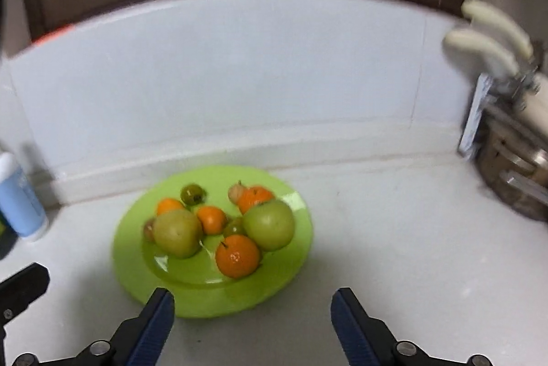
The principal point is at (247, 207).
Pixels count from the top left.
Prompt: Roughly where is the green apple relative to the camera, in metres? Use x right, y down, z forward for the axes and give x, y, z.
Response: (0.016, 0.009, 0.259)

Prompt: so where's the mandarin relative to the camera? x, y, z please, in metres, axes x right, y down, z forward.
Response: (-0.013, 0.037, 0.247)

Prompt: Hey, could you tell me where the yellow-green pear sits relative to the gripper camera? Give me x, y, z in metres, with the axes defined as x right, y down, z forward.
Response: (-0.072, 0.018, 0.264)

